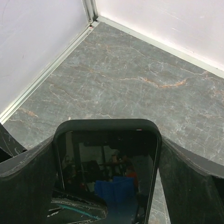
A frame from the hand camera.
How far to the left or right of where the gripper is pointing is the dark-cased handset near 106,168? In centimeters, please.
Answer: Left 0.1 centimeters.
At what distance from the camera does the dark-cased handset near 106,168 appear? In centimeters, please.
Answer: Roughly 13.9 centimeters.
